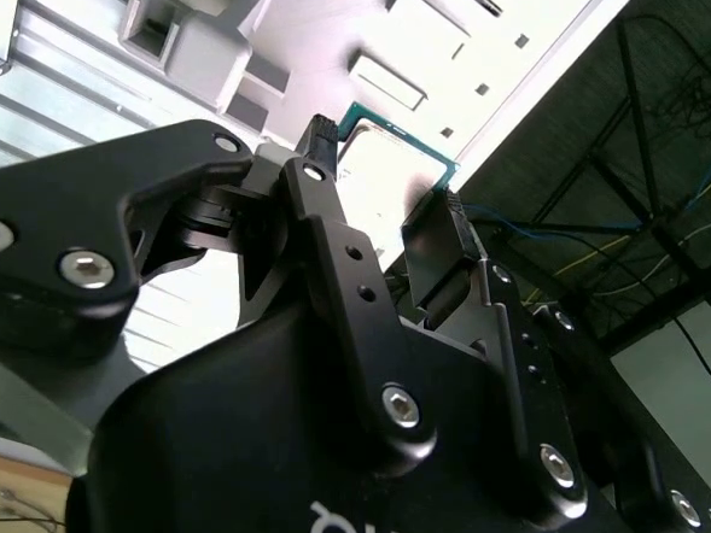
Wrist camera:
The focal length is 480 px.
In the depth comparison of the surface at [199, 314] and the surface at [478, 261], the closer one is the surface at [478, 261].
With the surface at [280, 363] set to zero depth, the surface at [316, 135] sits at 6.5 cm.
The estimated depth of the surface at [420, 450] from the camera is 6.5 cm.
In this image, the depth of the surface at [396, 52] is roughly 32.9 cm.
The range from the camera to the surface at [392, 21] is 31.6 cm.
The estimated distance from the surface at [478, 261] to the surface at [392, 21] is 24.6 cm.
